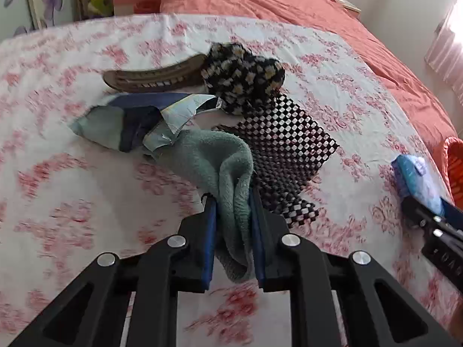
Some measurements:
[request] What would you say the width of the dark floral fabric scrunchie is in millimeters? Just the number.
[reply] 68
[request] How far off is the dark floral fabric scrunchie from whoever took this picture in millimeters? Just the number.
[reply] 171
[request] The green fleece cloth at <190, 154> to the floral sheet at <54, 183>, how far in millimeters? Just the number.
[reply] 112
